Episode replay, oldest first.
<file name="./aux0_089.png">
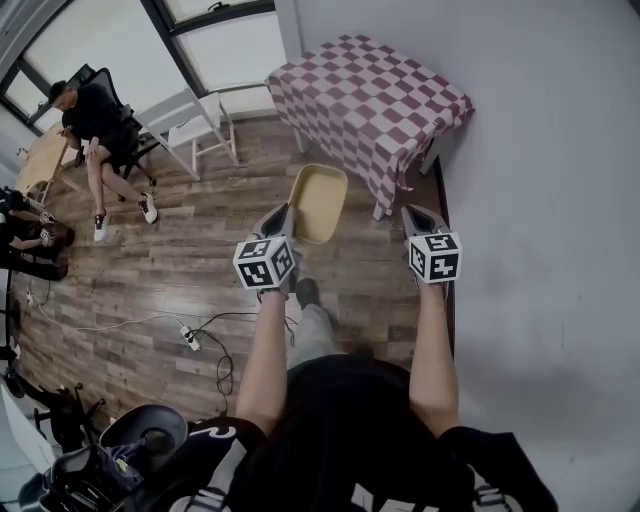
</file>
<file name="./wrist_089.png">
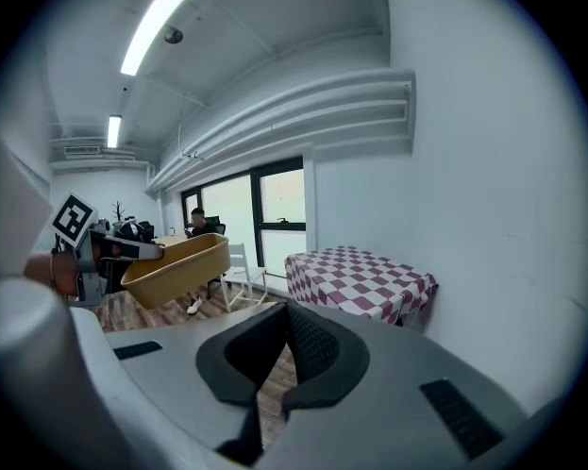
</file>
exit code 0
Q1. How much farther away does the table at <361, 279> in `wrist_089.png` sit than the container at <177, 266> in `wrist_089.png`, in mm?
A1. 553

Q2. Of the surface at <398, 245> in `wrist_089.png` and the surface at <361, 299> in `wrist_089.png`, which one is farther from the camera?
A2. surface at <398, 245> in `wrist_089.png`

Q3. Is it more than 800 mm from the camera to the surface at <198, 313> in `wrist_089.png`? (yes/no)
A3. Yes

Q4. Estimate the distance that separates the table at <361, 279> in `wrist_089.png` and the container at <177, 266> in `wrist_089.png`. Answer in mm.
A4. 774

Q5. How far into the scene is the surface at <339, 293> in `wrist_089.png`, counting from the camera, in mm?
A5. 615

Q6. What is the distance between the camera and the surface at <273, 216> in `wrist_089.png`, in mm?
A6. 2021

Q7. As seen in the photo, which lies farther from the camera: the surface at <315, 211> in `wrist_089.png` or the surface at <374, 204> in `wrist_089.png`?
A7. surface at <315, 211> in `wrist_089.png`

